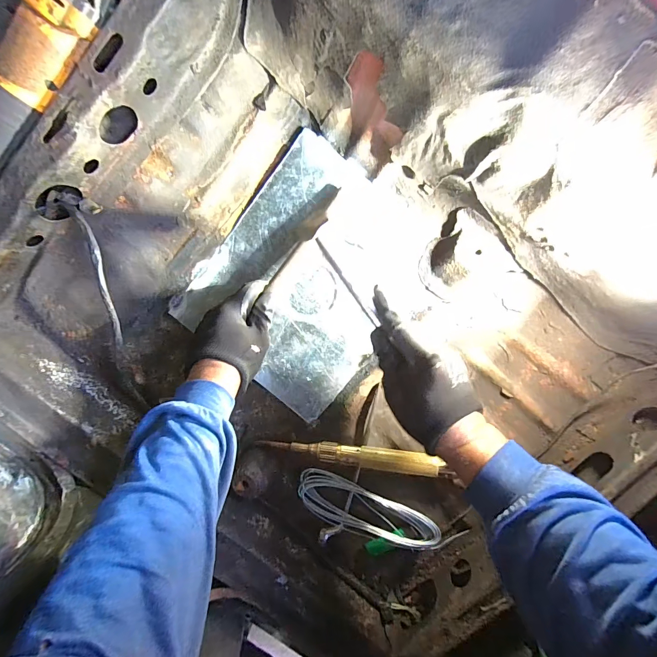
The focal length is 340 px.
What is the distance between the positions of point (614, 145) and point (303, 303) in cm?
37.0

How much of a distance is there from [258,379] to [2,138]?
0.387 metres

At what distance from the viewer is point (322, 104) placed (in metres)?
0.423

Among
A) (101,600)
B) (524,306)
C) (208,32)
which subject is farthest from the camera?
(524,306)

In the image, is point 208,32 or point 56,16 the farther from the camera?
point 208,32

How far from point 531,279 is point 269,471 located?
0.436 m

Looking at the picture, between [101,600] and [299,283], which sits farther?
[299,283]

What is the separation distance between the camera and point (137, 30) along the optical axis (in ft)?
1.078

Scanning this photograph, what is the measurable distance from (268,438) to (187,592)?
9.87 inches

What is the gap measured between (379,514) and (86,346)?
473 mm

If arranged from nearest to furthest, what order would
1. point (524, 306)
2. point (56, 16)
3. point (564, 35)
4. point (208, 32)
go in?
1. point (564, 35)
2. point (56, 16)
3. point (208, 32)
4. point (524, 306)

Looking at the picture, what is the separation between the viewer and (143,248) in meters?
0.470

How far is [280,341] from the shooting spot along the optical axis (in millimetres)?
511

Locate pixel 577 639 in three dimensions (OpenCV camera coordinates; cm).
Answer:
(17.5, 21.9, 24.3)

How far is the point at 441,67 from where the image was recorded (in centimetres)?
29.8

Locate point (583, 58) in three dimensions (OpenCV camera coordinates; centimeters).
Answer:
(20.1, -21.3, 27.2)

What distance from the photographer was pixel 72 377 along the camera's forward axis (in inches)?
17.65

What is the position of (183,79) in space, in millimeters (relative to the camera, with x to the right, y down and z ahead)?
(-169, -290, 402)

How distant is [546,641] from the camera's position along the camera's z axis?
26.6 centimetres

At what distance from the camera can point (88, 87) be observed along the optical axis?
0.336 meters

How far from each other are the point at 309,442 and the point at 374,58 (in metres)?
0.473

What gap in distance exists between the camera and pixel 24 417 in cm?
39.8

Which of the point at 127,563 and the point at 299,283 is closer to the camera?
the point at 127,563
